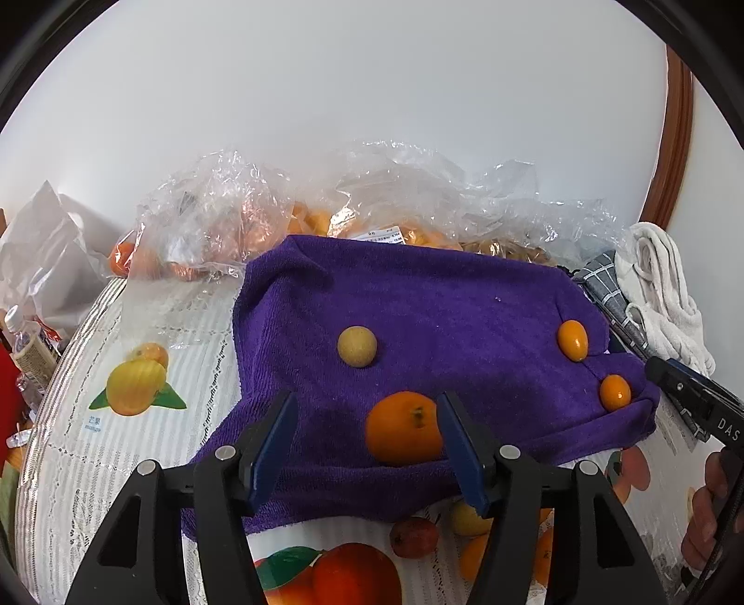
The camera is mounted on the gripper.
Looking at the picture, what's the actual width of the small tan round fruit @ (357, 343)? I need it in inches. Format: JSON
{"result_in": 1.0}
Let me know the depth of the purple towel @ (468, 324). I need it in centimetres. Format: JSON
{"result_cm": 24.3}
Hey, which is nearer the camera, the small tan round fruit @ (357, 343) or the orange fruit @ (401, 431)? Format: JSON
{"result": "orange fruit"}
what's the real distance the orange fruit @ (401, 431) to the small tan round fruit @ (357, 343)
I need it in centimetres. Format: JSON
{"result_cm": 7.0}
